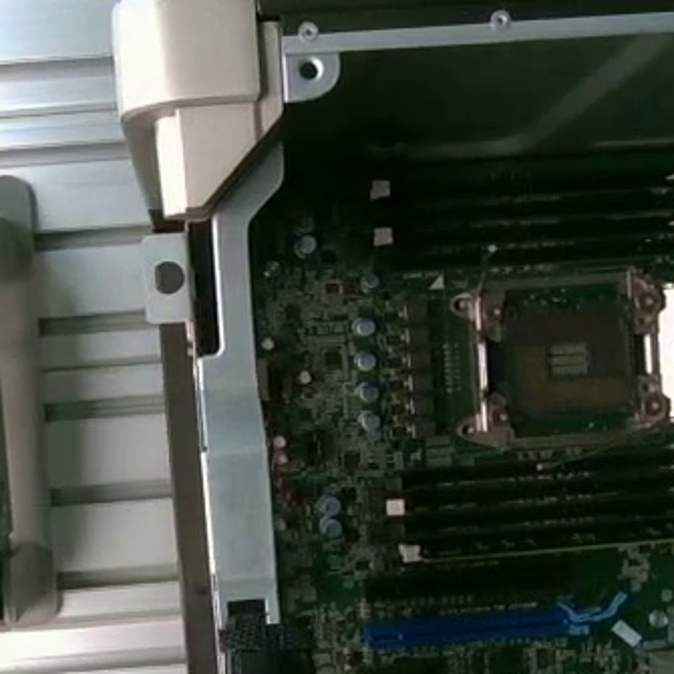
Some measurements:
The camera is 14.6 inches above the table.
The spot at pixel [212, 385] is 6.0 inches above the table.
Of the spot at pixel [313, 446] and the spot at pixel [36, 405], the spot at pixel [36, 405] is lower.
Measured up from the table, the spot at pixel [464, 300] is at 0.7 inches.
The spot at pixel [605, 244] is 0.7 inches above the table.
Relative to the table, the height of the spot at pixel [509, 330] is 0.7 inches.
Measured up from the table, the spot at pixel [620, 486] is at 0.7 inches.
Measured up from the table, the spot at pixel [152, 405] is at 0.0 inches.
